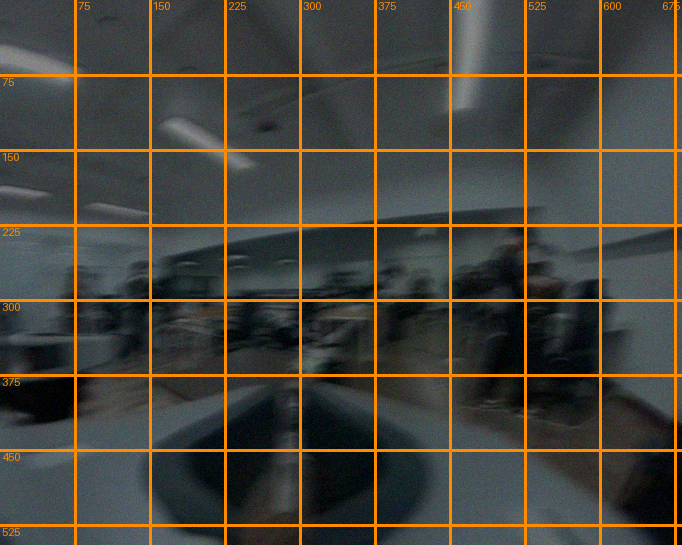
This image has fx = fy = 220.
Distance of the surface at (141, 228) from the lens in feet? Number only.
12.9
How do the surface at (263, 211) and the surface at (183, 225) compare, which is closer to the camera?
surface at (263, 211)
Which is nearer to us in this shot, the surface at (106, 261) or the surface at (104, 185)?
surface at (104, 185)
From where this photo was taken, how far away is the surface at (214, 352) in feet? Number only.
10.3
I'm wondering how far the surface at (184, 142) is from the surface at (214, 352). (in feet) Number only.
11.6
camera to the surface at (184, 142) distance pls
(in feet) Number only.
8.4
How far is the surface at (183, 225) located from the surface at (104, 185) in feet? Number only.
6.9
